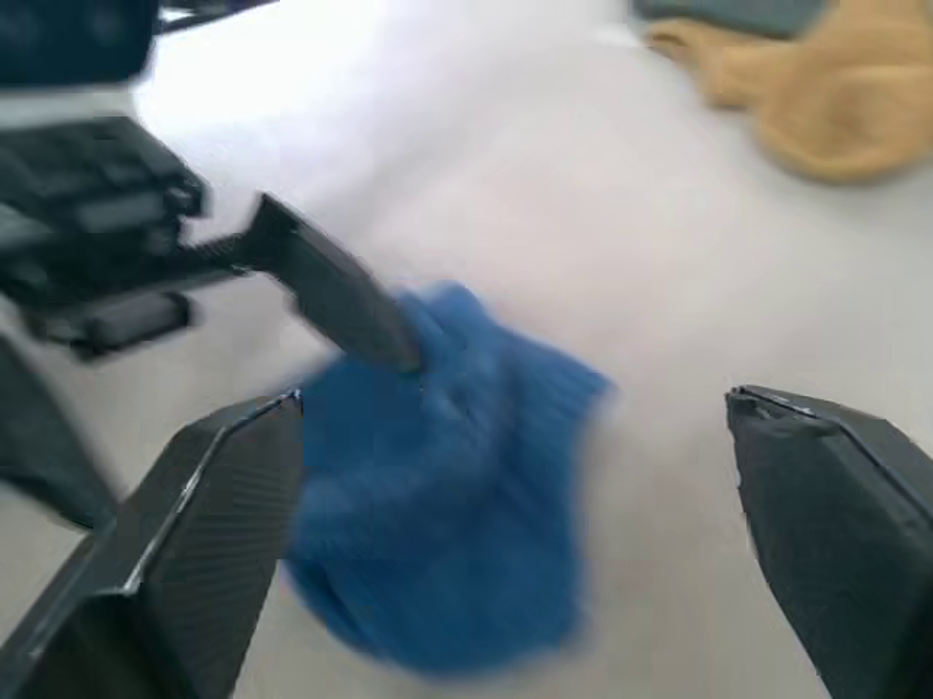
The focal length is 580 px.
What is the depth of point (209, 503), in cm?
6.6
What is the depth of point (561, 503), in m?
0.148
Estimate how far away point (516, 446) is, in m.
0.156
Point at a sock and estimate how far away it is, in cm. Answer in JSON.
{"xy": [439, 510], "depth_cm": 14.4}
